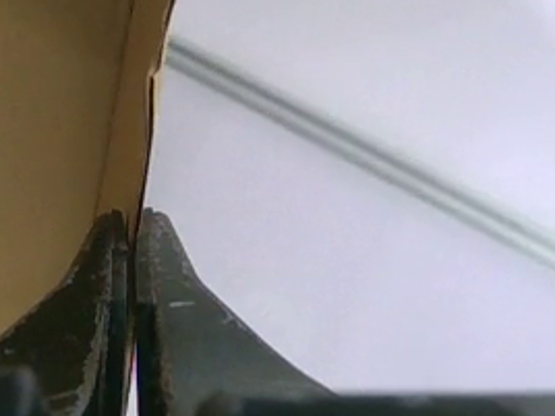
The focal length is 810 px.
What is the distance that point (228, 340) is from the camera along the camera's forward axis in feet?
0.30

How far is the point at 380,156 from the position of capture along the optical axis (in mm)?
991

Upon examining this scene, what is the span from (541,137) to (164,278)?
0.77 meters

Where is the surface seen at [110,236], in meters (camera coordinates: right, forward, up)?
(-0.027, 0.131, -0.005)

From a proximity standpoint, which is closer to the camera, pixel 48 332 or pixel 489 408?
pixel 489 408

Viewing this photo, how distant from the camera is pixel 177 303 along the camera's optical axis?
102mm

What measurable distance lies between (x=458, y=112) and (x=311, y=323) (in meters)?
0.28

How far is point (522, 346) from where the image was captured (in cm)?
95.5

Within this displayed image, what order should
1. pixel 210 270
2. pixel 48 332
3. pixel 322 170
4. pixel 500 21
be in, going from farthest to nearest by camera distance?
1. pixel 322 170
2. pixel 210 270
3. pixel 500 21
4. pixel 48 332

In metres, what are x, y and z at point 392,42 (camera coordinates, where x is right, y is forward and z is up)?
(0.108, 0.795, 0.160)

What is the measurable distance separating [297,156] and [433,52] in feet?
0.83

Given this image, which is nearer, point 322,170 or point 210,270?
point 210,270

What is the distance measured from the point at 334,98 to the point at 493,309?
0.962 ft

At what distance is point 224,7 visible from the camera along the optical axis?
86.4cm

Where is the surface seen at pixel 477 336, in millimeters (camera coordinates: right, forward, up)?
(213, 950, -137)

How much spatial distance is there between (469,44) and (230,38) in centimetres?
28.0

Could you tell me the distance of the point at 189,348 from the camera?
0.09 metres

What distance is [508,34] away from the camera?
719 millimetres

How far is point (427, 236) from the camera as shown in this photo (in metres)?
0.98

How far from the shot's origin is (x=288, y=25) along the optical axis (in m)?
0.85

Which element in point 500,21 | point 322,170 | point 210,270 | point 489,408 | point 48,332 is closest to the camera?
point 489,408

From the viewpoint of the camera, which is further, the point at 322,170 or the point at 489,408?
the point at 322,170

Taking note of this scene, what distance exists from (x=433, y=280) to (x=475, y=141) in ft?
0.56
